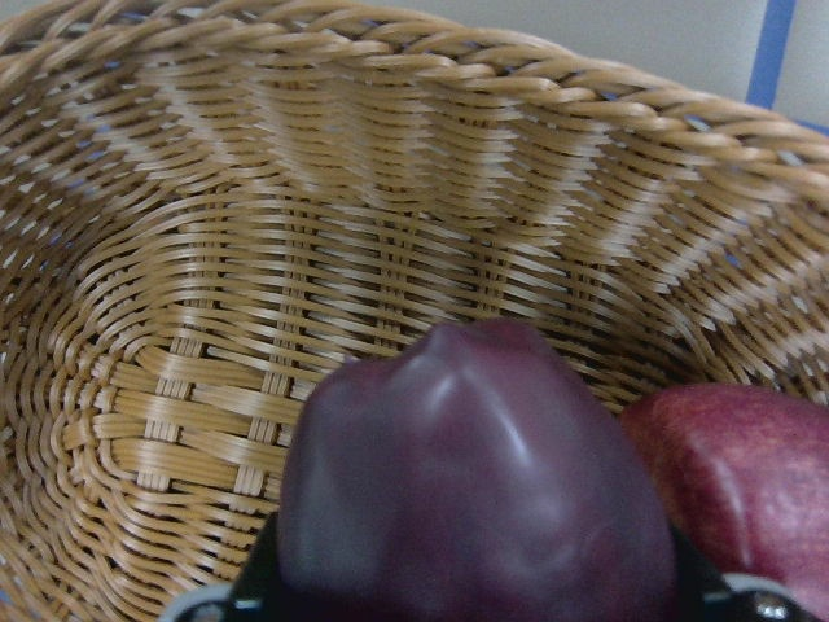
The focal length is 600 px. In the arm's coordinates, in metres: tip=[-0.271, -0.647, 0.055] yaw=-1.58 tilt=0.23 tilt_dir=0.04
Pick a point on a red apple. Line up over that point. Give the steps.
Red apple: pixel (735, 454)
Going straight down, the gripper lands at: (461, 527)
Error right in the picture ≈ 0.061 m
Error up in the picture ≈ 0.021 m
Picture right, in the arm's axes = (cos(yaw), sin(yaw)) = (cos(-1.58), sin(-1.58)) = (-0.009, -1.000)
Picture up, in the arm's axes = (-sin(yaw), cos(yaw)) = (1.000, -0.009)
Move = error right × picture right + error up × picture up = 0.061 × (-0.009, -1.000) + 0.021 × (1.000, -0.009) = (0.020, -0.061) m
Goal = tip + move = (-0.271, -0.647) + (0.020, -0.061) = (-0.251, -0.708) m
Distance to move = √(0.020² + (-0.061)²) = 0.064 m
Already lined up (within 0.02 m)? 0.064 ≥ 0.02, so no
